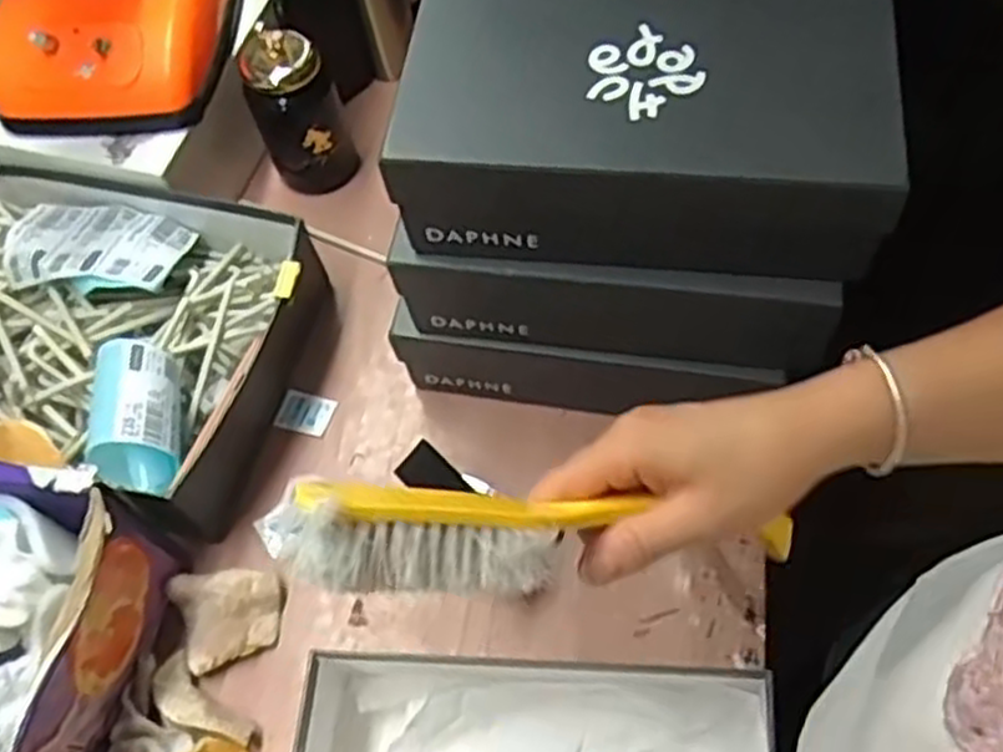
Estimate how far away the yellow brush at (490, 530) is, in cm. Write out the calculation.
Edge pixels: (292, 485), (650, 504)
Actual size parallel to the image plane ≈ 14.7 cm
Apparent size = √((650 - 292)² + (504 - 485)²) = 359 px
Focal length ≈ 910 px
Depth = focal length · actual size / apparent size = 910 · 14.7 / 359 = 37.3 cm
